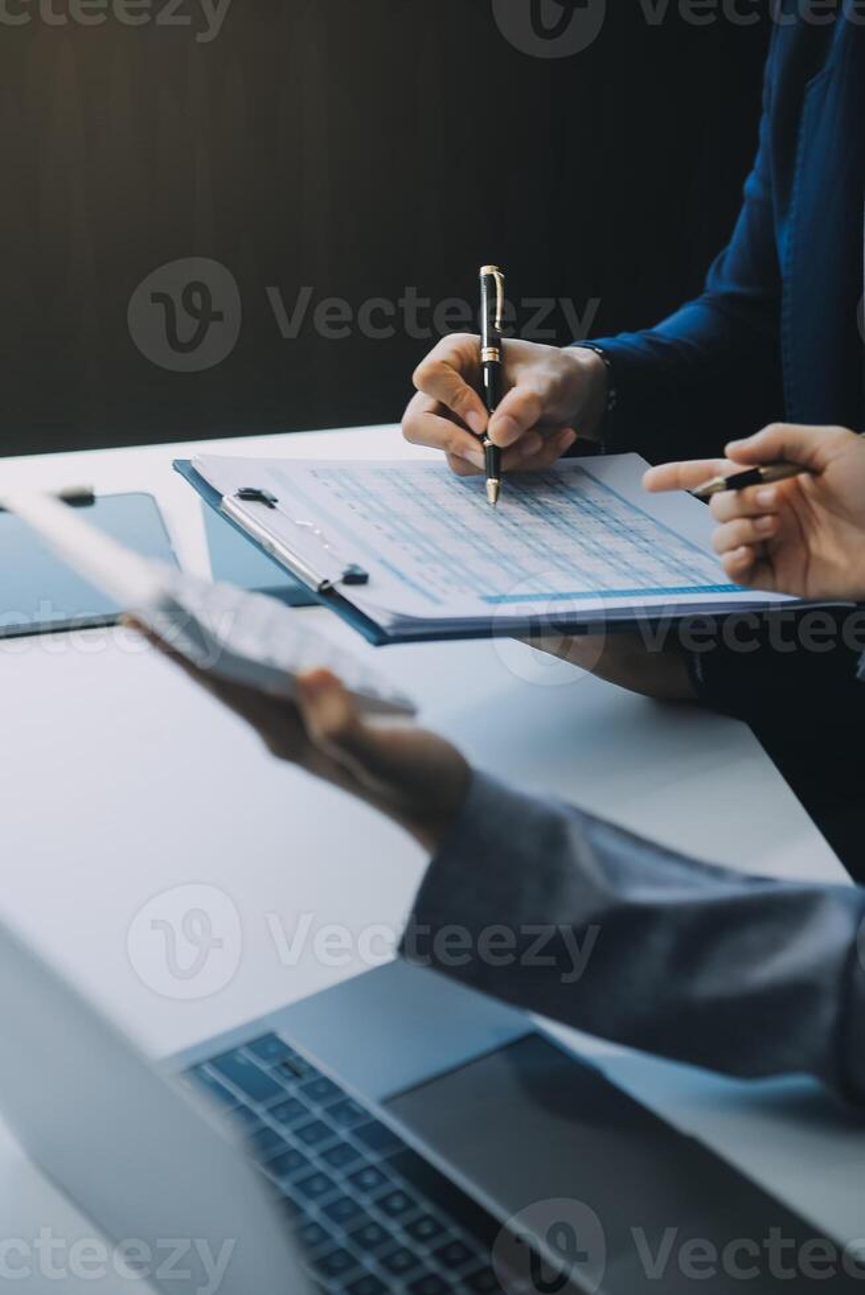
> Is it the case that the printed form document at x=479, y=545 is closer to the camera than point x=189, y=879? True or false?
false
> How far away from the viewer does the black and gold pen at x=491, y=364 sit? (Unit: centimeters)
122.7 cm
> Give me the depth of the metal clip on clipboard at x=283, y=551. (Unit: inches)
40.5 in
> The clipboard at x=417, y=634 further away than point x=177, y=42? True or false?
false
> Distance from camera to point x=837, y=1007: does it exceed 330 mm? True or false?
true
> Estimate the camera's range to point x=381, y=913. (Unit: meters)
0.891 m
